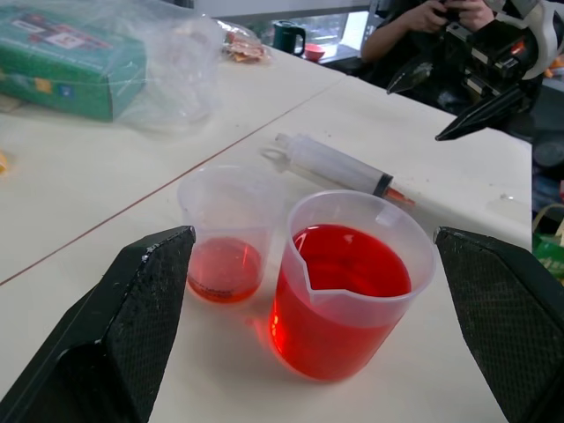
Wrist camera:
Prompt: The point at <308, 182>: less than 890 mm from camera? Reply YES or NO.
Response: YES

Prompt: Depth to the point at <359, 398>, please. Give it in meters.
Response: It's roughly 0.233 m from the lens.

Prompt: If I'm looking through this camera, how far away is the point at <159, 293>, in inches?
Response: About 3.0 in from the camera.

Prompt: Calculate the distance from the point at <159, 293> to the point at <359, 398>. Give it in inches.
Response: ~8.1 in

